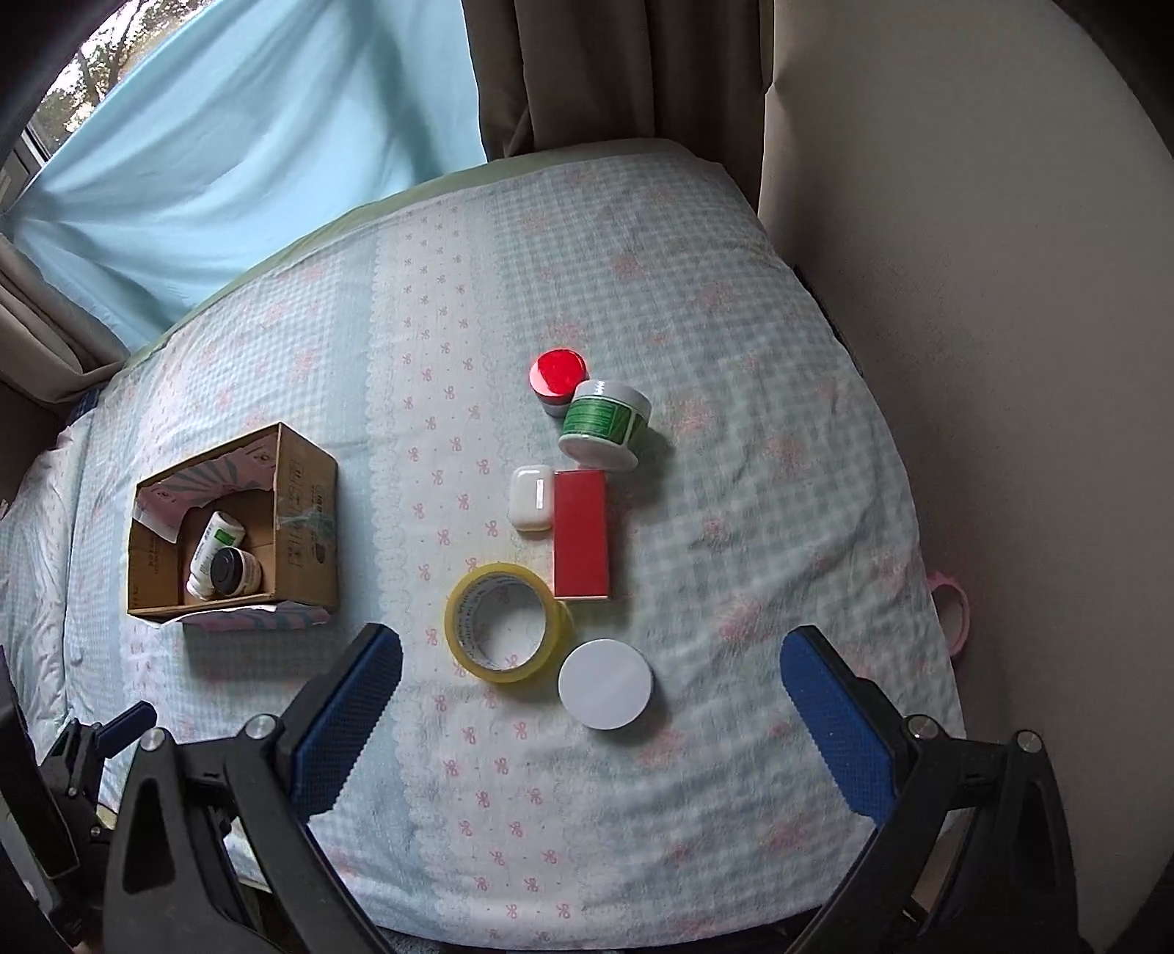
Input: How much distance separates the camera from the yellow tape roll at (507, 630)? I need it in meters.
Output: 0.38 m
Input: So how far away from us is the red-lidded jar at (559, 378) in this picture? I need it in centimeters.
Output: 40 cm
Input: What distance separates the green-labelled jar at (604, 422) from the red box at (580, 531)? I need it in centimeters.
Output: 9 cm
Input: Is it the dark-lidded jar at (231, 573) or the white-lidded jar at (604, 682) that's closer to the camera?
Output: the white-lidded jar
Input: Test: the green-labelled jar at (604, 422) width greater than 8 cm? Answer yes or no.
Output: no
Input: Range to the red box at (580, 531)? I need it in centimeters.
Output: 35 cm
